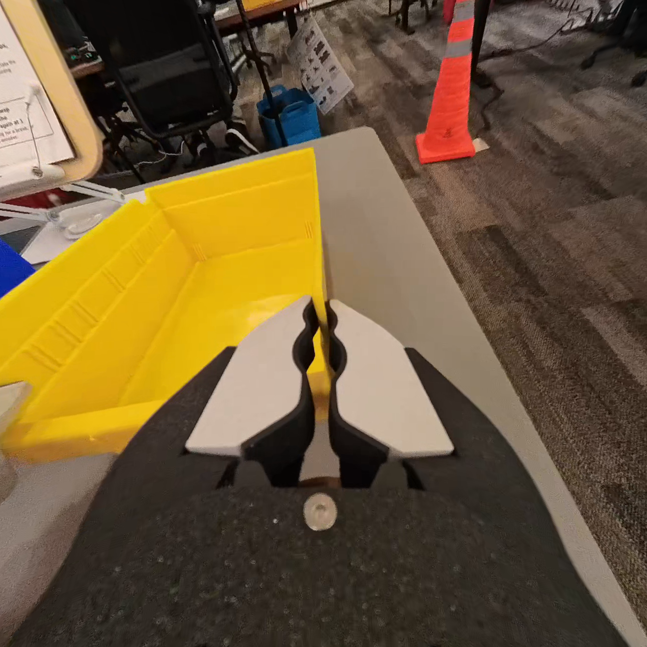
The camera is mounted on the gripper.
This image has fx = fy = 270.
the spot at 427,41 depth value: 274.1 cm
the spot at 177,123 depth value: 147.7 cm
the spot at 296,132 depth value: 175.9 cm
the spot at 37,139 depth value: 33.1 cm
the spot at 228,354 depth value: 9.0 cm
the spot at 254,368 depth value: 8.5 cm
